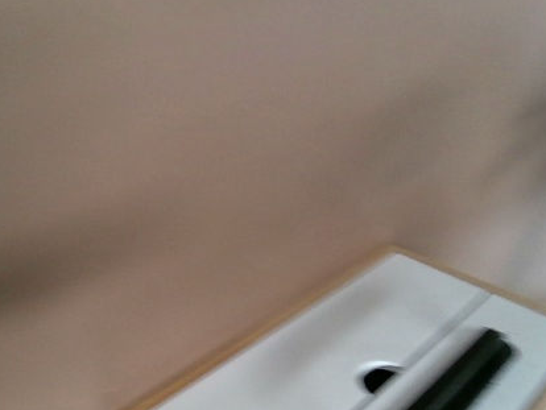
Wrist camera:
The spot at (325,203) is how far from the camera? Round it.
Answer: 45 centimetres
How much farther from the viewer is the spot at (384,91) than the spot at (284,49)? Round it.
Answer: 11 centimetres
Is the spot at (178,380) at a shallower depth than the spot at (5,136)?
Answer: No
Are the camera and the spot at (90,255) separated by more than 10 centimetres?
Answer: Yes
How far does the spot at (284,49) sit from the spot at (5,136)? Round it.
Answer: 19 centimetres
So how far away from us is the spot at (66,346) in this picture? Round it.
Answer: 29 centimetres
